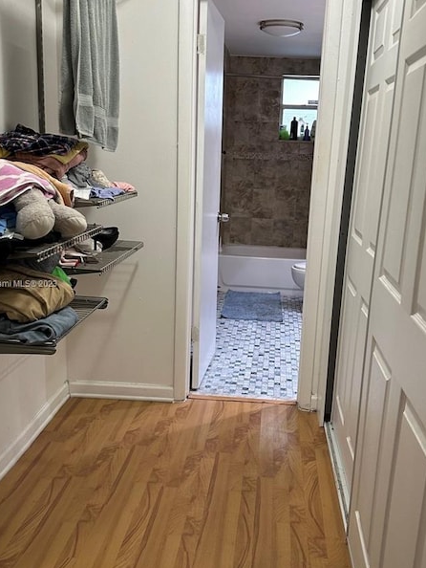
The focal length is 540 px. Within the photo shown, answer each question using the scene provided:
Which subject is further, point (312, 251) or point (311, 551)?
point (312, 251)

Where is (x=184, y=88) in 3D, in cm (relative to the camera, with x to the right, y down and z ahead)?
(-13, -90, 249)

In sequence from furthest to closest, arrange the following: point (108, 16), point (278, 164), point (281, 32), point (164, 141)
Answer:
point (278, 164) → point (281, 32) → point (164, 141) → point (108, 16)

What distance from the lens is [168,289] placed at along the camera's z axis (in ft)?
8.91

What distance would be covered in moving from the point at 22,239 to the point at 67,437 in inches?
52.8

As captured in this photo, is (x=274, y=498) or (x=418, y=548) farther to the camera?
(x=274, y=498)

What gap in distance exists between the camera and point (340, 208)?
2457 millimetres

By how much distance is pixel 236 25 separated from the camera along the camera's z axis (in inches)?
164

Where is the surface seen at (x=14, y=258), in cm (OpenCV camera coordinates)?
(-53, -7, 147)

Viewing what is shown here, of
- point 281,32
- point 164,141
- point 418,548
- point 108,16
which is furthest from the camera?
point 281,32

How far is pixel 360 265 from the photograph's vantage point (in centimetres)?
202

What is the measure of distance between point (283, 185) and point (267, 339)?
2274mm

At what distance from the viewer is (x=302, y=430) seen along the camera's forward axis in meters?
2.59

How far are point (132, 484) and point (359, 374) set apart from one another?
995mm

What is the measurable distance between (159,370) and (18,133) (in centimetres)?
139

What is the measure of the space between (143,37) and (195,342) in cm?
152

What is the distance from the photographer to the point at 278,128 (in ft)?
18.1

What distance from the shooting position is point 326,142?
2489mm

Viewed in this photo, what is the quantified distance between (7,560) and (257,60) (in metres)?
4.97

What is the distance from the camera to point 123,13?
2.45m

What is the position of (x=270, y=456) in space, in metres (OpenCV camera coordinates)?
(0.26, 0.76, 2.36)

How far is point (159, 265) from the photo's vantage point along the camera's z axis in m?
2.70
